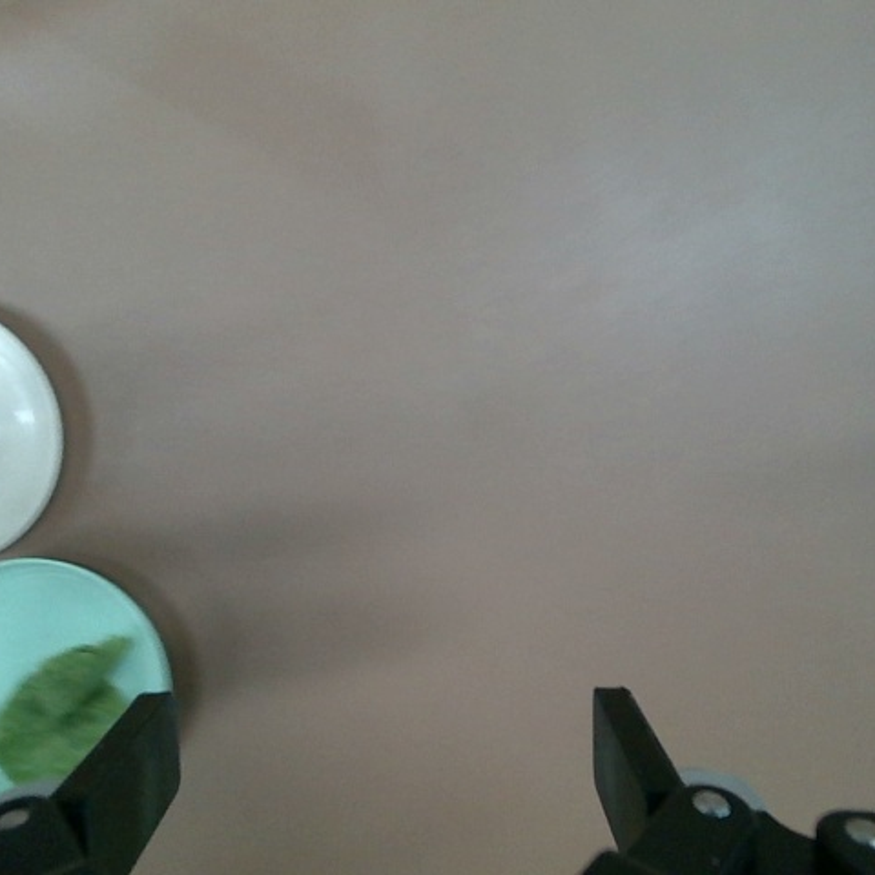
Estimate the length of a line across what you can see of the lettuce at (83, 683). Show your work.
Real span ≈ 13.3 cm
Endpoints: (5, 772), (126, 636)
Span in pixels = √((126 − 5)² + (772 − 636)²) = 182 px
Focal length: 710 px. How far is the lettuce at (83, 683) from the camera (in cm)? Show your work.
Depth = focal length × real span ÷ span in pixels = 710 × 13.3 ÷ 182 = 51.9 cm
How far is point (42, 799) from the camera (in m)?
0.109
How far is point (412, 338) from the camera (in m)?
0.521
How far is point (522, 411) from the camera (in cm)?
52.4
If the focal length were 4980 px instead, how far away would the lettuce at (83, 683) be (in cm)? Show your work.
Depth = focal length × real span ÷ span in pixels = 4980 × 13.3 ÷ 182 = 363.9 cm
